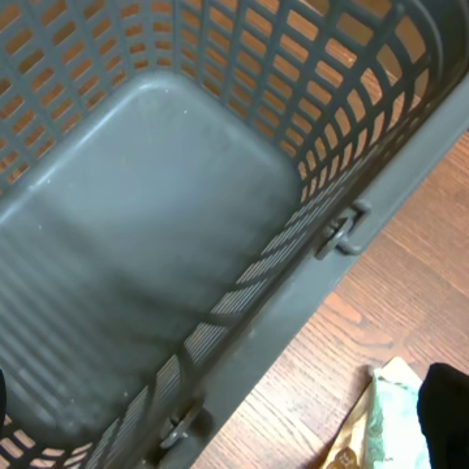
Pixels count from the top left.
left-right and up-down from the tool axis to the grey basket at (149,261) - 0.06 m to the left and 0.14 m down
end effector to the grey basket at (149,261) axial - 0.31 m
